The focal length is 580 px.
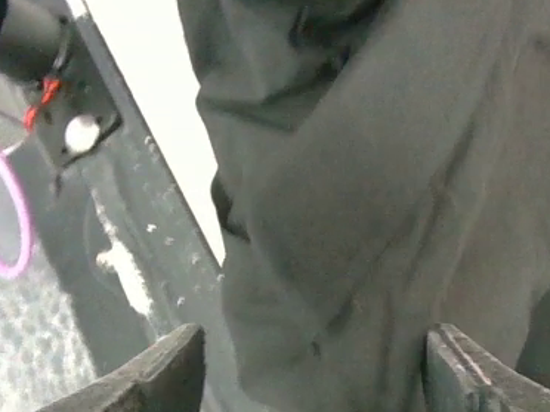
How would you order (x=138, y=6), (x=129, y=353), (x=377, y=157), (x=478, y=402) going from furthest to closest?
(x=138, y=6) > (x=129, y=353) > (x=377, y=157) > (x=478, y=402)

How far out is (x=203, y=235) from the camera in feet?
1.366

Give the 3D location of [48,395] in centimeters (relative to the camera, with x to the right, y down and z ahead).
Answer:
(-17.3, 14.5, 45.2)

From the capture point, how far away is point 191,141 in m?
0.435

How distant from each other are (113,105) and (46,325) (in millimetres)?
178

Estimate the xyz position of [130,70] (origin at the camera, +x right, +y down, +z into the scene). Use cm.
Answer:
(-10.9, -10.3, 47.3)

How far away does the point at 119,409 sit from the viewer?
0.090 metres

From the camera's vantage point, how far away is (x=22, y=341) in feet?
1.549

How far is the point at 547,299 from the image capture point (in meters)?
0.297

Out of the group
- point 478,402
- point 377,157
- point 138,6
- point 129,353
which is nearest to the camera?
point 478,402

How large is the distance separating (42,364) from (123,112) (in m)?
0.203

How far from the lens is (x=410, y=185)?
0.454 ft

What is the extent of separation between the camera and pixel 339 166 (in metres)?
0.142

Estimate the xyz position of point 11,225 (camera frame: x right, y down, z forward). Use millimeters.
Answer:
(-214, 17, 499)

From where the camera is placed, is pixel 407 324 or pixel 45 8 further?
pixel 45 8

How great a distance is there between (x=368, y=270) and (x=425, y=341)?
0.022 metres

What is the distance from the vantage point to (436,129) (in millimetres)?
140

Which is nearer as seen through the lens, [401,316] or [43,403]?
[401,316]

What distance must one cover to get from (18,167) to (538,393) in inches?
19.35

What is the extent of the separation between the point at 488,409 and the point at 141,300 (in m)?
0.369

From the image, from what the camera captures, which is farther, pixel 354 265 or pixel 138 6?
pixel 138 6

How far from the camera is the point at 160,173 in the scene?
1.452ft

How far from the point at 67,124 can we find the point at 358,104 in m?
0.392
